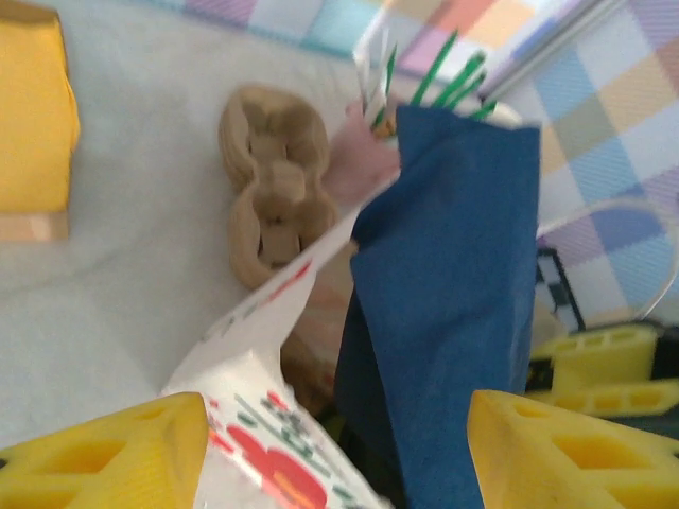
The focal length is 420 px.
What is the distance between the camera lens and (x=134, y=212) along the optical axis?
1.323 feet

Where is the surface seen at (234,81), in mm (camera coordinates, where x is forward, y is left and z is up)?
(526, 125, 222)

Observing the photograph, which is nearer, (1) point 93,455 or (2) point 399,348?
(1) point 93,455

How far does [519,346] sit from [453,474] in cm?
5.7

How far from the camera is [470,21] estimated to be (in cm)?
67.7

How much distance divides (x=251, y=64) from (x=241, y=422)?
18.81 inches

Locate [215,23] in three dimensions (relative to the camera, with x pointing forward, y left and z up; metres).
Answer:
(0.562, 0.160, 0.316)

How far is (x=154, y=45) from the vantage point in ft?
1.592

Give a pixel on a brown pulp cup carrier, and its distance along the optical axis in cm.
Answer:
[271,196], 39.7 cm

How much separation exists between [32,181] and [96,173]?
0.229 feet

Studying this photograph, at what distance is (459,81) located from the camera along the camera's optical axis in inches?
18.43

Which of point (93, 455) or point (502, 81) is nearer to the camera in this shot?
point (93, 455)

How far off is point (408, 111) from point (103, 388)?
31.7cm

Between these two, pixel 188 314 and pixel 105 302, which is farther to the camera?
pixel 188 314

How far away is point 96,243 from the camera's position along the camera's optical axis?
0.376 metres

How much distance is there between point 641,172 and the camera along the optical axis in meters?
0.647

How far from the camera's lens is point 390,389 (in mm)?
160

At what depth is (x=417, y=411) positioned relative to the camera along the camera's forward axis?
6.14 inches
